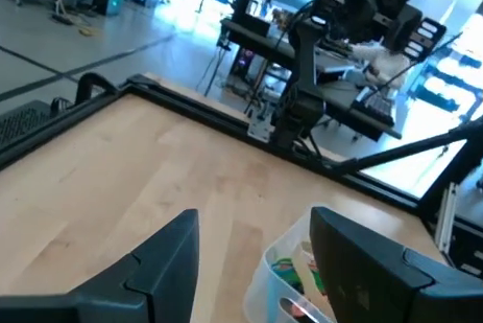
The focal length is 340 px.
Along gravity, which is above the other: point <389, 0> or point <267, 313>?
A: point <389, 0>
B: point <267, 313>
A
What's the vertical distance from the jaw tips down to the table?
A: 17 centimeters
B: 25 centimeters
B
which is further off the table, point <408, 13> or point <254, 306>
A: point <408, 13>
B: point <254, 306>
A
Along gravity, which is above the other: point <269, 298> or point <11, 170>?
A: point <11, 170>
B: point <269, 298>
B
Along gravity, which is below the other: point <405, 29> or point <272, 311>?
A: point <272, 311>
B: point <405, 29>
A
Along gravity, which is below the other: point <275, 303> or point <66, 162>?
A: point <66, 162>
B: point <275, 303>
A
